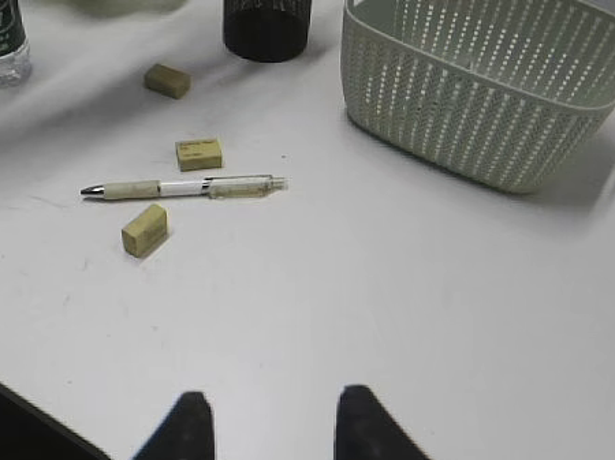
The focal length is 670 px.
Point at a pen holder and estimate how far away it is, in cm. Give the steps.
Location: (264, 30)
Edge pixels: (223, 31), (308, 31)
Span in pixels = 308 - 223 = 85 px
Physical span: about 7.5 cm
Depth = focal length * physical span / span in pixels = 670 * 7.5 / 85 = 59.1 cm
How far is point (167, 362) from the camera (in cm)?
39.5
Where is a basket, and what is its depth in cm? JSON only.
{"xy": [487, 88], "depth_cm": 44.7}
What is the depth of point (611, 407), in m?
0.40
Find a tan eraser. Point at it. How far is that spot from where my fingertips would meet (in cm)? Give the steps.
Where the fingertips would meet: at (278, 442), depth: about 12.1 cm
Tan eraser: at (146, 232), depth: about 43.5 cm
Ahead = object depth - fingertip depth = 43.5 - 12.1 = 31.4 cm
Right of the fingertips: about -8.9 cm
Down from the fingertips: about -7.1 cm
Total distance = sqrt(ahead^2 + right^2 + down^2) = sqrt(31.4^2 + (-8.9)^2 + (-7.1)^2) = 33.4 cm
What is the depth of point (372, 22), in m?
0.54
